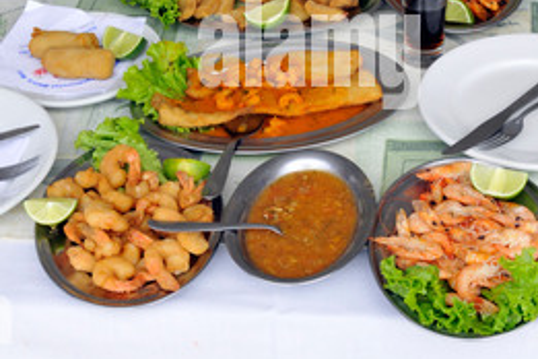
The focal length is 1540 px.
At full length, the metal serving platter located at (308, 139) measures close to 1.0 feet.
Weighing the metal serving platter located at (308, 139) against the green lettuce garnish located at (464, 314) for camera distance, the nearer is the green lettuce garnish.
The real-world width of the bowl of brown sauce is close to 0.5 feet.
From the lens, the shrimp platter located at (462, 240) is about 5.2 feet away.
The bowl of brown sauce lies at roughly 5.4 feet from the camera.
